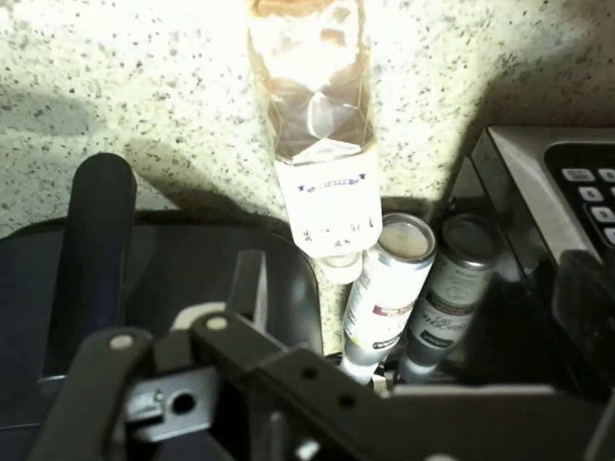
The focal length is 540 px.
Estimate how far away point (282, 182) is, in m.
0.307
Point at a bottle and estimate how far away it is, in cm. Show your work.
Pixel: (307, 44)
Edges: (270, 135), (368, 123)
Size in pixels = √((368 - 270)² + (135 - 123)²) = 99 px
True size ≈ 5.2 cm
Distance = focal length · true size / size in pixels = 540 · 5.2 / 99 = 28.4 cm
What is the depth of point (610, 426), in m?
0.077
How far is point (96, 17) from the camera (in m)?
0.282
